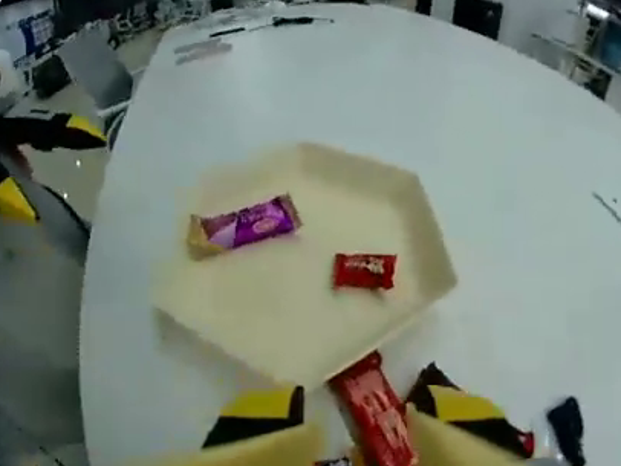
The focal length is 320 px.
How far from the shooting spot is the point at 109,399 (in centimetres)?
16.8

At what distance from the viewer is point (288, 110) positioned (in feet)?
1.379

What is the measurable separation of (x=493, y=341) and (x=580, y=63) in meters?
3.191

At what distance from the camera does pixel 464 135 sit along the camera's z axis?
37.3 cm

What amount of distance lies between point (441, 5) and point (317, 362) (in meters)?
3.424

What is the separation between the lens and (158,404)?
169 mm

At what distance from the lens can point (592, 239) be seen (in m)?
0.243

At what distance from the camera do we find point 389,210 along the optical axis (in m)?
0.266

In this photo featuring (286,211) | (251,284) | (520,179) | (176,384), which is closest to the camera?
(176,384)

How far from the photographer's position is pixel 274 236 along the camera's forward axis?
254 millimetres

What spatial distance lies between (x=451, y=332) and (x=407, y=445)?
0.087 metres

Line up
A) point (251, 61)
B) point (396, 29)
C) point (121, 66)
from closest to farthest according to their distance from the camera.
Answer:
point (251, 61) < point (396, 29) < point (121, 66)

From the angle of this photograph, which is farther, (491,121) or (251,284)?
(491,121)

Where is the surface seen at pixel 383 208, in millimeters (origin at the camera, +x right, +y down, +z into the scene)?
(61, -21, 269)

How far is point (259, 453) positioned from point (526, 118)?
0.580 metres

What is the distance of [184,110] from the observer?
452mm

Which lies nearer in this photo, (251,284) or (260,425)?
(260,425)

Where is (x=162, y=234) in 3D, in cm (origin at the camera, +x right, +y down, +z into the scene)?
(-13.4, 0.0, 27.0)

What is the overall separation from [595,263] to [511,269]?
0.366 feet

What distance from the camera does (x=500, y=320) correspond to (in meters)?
0.196

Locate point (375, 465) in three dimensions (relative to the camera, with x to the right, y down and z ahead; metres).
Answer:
(0.029, 0.122, 0.134)

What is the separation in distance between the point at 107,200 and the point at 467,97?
55.5 centimetres

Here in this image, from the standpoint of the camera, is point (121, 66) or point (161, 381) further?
point (121, 66)
